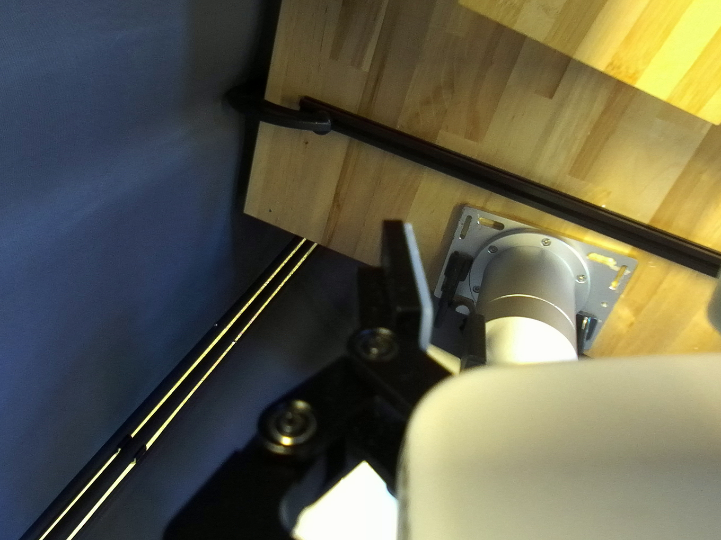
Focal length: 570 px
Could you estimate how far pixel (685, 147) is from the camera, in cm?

Around 53.2 cm.

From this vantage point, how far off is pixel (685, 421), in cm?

Around 7.1 cm.

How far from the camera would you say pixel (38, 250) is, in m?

Around 0.410 m.

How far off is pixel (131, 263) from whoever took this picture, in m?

Around 0.546 m.

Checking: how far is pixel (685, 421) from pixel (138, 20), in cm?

Around 45.4 cm.

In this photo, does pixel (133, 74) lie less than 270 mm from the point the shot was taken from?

Nope.

